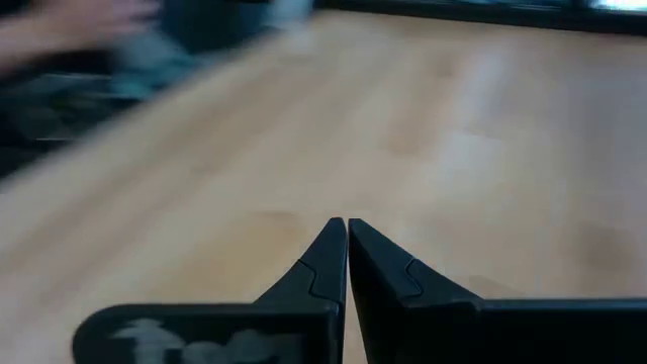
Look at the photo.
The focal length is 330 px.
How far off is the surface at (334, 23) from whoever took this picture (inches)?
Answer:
Maybe 18.6 in.
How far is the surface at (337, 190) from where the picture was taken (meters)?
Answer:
The depth is 0.213 m.
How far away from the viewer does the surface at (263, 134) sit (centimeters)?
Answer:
26.4 cm or so.
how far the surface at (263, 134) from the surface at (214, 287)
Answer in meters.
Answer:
They're about 0.135 m apart.
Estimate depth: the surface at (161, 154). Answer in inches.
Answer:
Around 9.8 in.
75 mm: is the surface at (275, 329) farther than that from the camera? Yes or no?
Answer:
No
